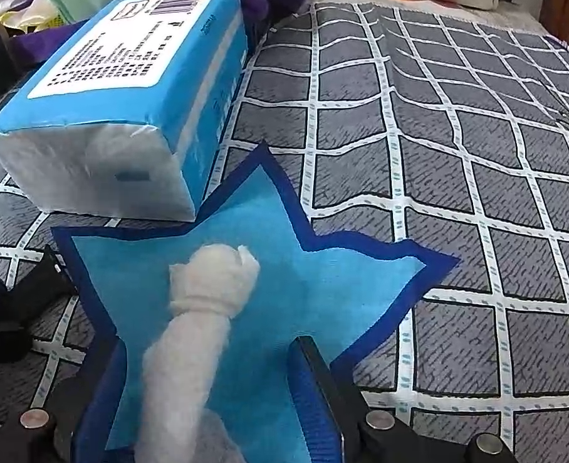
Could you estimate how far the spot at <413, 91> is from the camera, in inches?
Roughly 8.2 inches.
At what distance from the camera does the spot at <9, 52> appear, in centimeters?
It's roughly 24.9 centimeters from the lens.
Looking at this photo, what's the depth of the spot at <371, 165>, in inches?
Estimated at 6.6 inches.
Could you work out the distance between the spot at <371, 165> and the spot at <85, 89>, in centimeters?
approx 12.4 centimeters
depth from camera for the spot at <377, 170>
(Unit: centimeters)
The camera is 16.4 centimeters from the spot at <377, 170>.
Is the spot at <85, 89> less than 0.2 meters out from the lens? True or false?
true
